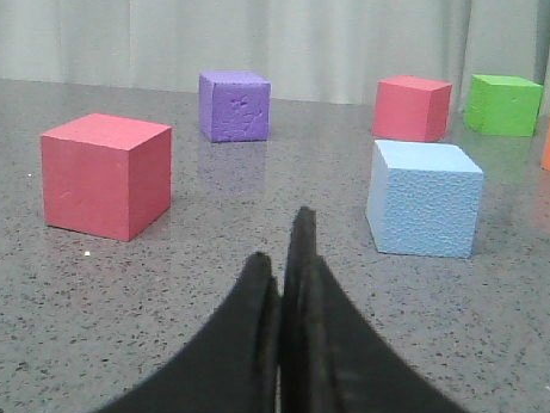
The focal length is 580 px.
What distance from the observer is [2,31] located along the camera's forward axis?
0.77m

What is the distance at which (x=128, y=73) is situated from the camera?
2.558 feet

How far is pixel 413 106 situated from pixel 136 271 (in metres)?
0.37

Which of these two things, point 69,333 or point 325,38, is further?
point 325,38

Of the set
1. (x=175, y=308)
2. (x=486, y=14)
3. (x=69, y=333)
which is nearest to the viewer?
(x=69, y=333)

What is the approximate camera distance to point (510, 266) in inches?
14.62

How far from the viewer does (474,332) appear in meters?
0.30

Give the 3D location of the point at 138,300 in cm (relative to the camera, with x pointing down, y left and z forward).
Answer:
(4.9, 7.1, 31.4)

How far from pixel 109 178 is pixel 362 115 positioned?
1.414 feet

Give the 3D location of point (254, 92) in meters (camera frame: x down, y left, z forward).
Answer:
(-0.112, 0.020, 0.569)

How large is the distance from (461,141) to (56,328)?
486mm

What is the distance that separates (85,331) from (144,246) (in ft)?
0.29

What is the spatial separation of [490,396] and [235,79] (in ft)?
1.32

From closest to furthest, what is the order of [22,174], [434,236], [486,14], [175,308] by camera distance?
[175,308], [434,236], [22,174], [486,14]

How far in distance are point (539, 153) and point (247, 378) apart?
614mm

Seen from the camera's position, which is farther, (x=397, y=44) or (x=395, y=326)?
(x=397, y=44)

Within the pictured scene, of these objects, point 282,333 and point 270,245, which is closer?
point 282,333

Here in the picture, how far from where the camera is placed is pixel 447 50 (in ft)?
2.46

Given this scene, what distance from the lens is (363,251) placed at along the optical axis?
0.38 meters

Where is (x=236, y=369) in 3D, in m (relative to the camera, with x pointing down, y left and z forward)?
(0.021, 0.005, 0.076)

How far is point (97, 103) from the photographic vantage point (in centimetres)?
69.8

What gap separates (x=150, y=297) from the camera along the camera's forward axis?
316mm

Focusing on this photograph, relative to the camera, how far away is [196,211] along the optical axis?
0.42m
